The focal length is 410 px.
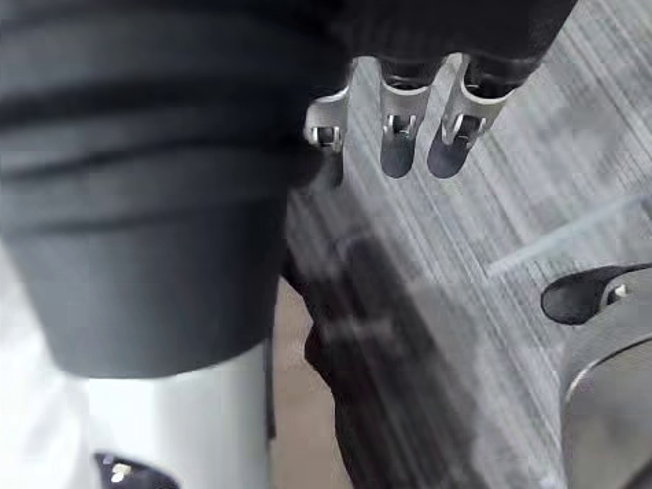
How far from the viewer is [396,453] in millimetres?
572

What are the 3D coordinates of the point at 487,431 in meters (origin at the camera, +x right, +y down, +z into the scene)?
(0.214, 0.248, 0.523)

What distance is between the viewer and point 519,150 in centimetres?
55.5

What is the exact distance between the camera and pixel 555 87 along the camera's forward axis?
544mm

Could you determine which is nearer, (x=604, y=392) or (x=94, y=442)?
(x=94, y=442)

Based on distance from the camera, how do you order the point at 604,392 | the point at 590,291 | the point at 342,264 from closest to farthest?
1. the point at 604,392
2. the point at 590,291
3. the point at 342,264

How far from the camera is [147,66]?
52 mm

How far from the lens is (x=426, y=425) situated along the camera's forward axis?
560 millimetres

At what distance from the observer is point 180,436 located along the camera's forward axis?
0.062 meters

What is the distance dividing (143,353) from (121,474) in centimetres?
2.1

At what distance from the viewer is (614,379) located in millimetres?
174

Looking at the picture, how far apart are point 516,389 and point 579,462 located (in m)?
0.400

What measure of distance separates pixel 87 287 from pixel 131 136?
0.022 metres

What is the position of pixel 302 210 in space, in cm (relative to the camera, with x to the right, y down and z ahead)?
(-3.8, -5.5, 69.7)

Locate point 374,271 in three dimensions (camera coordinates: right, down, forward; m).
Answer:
(0.073, 0.041, 0.626)

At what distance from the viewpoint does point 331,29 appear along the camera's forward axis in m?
0.064

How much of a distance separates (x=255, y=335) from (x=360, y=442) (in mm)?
602

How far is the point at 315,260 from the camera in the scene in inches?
26.55

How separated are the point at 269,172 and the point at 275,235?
0.48 inches

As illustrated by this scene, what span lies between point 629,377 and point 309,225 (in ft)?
1.804

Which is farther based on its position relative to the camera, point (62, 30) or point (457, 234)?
point (457, 234)

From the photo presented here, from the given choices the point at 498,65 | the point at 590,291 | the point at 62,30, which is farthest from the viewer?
the point at 590,291

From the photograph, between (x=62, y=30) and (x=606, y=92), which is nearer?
(x=62, y=30)
